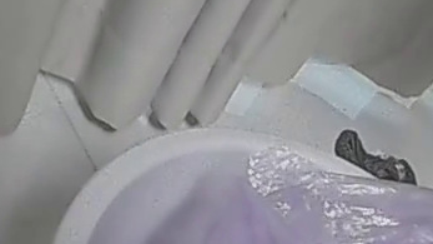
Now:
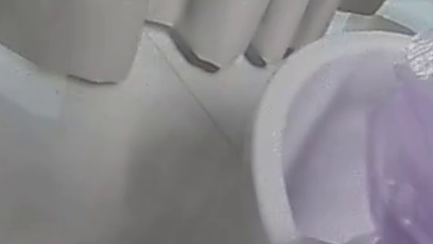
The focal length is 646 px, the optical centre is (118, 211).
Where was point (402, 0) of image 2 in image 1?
[315, 73]
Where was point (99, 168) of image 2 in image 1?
out of view
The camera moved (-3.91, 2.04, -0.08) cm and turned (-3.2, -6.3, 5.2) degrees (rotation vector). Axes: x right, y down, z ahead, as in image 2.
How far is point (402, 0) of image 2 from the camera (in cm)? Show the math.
Match in image 1: (315, 73)
Lens distortion: too large to triangulate
Depth by eye ≈ 82.7 cm
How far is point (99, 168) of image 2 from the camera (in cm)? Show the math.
Match in image 1: out of view, so can't triangulate
Depth by eye ≈ 50.9 cm
